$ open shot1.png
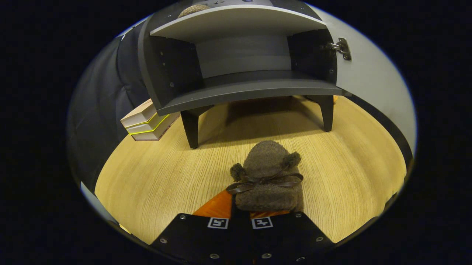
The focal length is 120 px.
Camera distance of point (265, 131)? 0.249m
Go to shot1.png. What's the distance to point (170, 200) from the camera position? 0.149m
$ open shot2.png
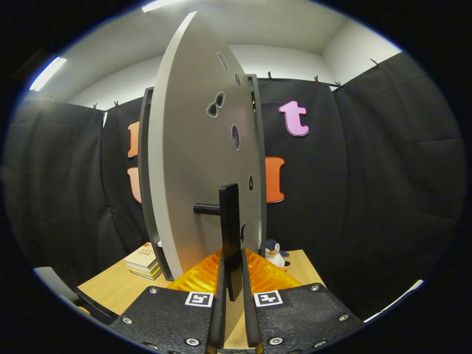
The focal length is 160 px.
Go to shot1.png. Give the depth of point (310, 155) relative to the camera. 0.179m
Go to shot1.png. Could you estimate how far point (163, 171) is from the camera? 0.201m
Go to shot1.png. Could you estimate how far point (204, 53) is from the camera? 0.294m
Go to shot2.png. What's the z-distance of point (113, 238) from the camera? 0.249m
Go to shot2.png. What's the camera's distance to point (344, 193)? 0.225m
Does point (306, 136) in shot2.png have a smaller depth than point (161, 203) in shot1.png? no
